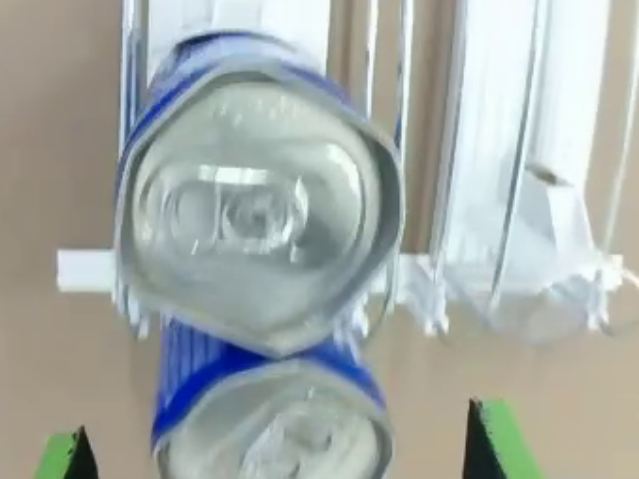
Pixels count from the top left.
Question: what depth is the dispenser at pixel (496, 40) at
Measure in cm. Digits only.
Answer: 25.4

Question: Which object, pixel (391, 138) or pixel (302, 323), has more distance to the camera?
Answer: pixel (391, 138)

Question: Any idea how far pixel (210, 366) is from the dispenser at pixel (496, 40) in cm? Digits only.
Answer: 18.1

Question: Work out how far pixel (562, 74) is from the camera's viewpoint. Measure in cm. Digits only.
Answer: 26.3

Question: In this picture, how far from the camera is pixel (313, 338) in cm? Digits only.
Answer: 12.9

